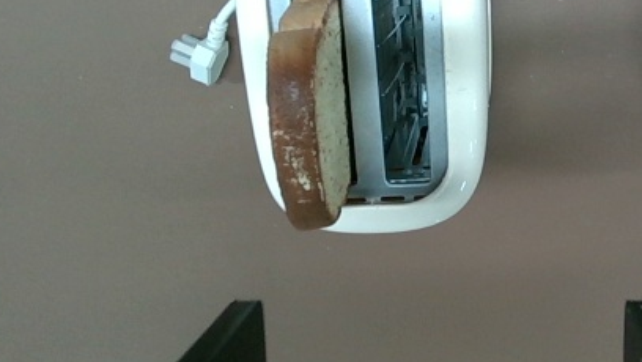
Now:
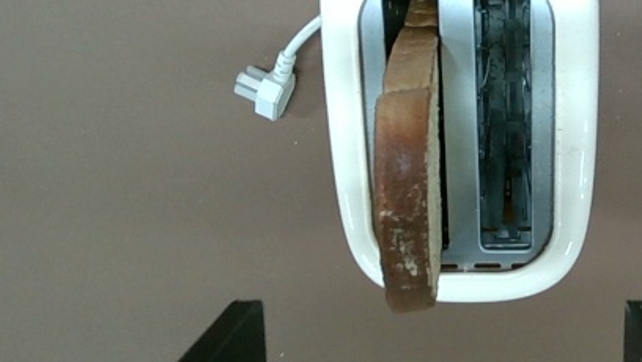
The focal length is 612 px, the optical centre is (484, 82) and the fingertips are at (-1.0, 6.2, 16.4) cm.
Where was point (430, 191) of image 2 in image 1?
[323, 118]
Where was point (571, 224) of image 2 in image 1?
[466, 158]
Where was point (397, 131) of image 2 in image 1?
[286, 61]
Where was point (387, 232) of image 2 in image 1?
[280, 149]
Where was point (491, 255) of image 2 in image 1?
[395, 189]
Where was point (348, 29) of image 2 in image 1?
out of view
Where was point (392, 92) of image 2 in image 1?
[285, 30]
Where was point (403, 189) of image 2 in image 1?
[292, 111]
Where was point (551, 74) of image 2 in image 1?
[439, 21]
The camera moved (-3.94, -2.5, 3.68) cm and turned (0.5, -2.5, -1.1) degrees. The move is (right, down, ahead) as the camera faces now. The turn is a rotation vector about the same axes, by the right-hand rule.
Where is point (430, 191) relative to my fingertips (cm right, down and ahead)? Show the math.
In image 1: (323, 118)
Lens distortion: small
Without the rotation = (323, 118) rotated by (-0.5, 2.5, 1.1) degrees = (350, 120)
Disparity in x = 350 - 430 = -80 px
Pixels from centre = 350 - 484 = -134 px
Depth = (focal length * move right - pixels from centre * move ahead) / disparity = (612 * (-3.94) - (-134) * 3.68) / (-80) = (-2411.28 - (-493.12)) / (-80) = -1918.16 / (-80) = 24.0 cm
Right of the camera = (x - centre x) * depth / focal length = (430 - 484) * 24.0 / 612 = -2.1 cm
Down from the camera = (y - centre y) * depth / focal length = (191 - 82) * 24.0 / 612 = 4.3 cm
Offset = (right, down, depth) - fingertips = (-2.1, 4.3, 24.0) - (-1.0, 6.2, 16.4) = (-1.1, -1.9, 7.6) cm
Would closing now pinch that exact spot? no
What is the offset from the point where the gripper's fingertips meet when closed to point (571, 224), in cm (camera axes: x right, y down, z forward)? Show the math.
In image 1: (466, 158)
Lens distortion: small
Without the rotation = (466, 158) rotated by (-0.5, 2.5, 1.1) degrees = (491, 163)
Disparity in x = 491 - 571 = -80 px
Pixels from centre = 491 - 484 = 7 px
Depth = (focal length * move right - pixels from centre * move ahead) / disparity = (612 * (-3.94) - 7 * 3.68) / (-80) = (-2411.28 - 25.76) / (-80) = -2437.04 / (-80) = 30.5 cm
Right of the camera = (x - centre x) * depth / focal length = (571 - 484) * 30.5 / 612 = 4.3 cm
Down from the camera = (y - centre y) * depth / focal length = (224 - 82) * 30.5 / 612 = 7.1 cm
Offset = (right, down, depth) - fingertips = (4.3, 7.1, 30.5) - (-1.0, 6.2, 16.4) = (5.3, 0.9, 14.1) cm
Would closing now pinch that exact spot? no
